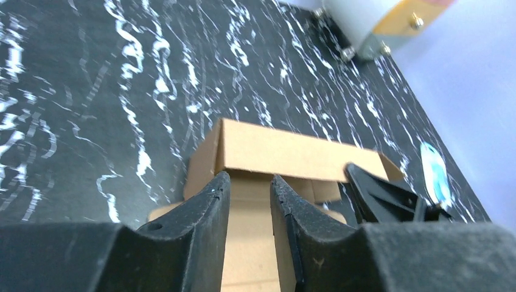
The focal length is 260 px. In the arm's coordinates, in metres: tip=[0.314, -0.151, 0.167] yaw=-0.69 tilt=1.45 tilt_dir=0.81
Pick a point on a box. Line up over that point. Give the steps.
Box: pixel (255, 151)
Going straight down, the gripper lands at: (177, 236)
Error right in the picture ≈ 0.039 m
Error up in the picture ≈ 0.062 m
Picture right, in the arm's axes = (cos(yaw), sin(yaw)) = (cos(-0.69), sin(-0.69)) = (0.771, -0.637)
Picture up, in the arm's axes = (-sin(yaw), cos(yaw)) = (0.637, 0.771)
Move = error right · picture right + error up · picture up = 0.039 · (0.771, -0.637) + 0.062 · (0.637, 0.771) = (0.070, 0.023) m
Target = tip + move = (0.314, -0.151) + (0.070, 0.023) = (0.384, -0.128) m
Distance to move = √(0.070² + 0.023²) = 0.074 m
Lined up to begin with (within 0.02 m)? 0.074 ≥ 0.02, so no
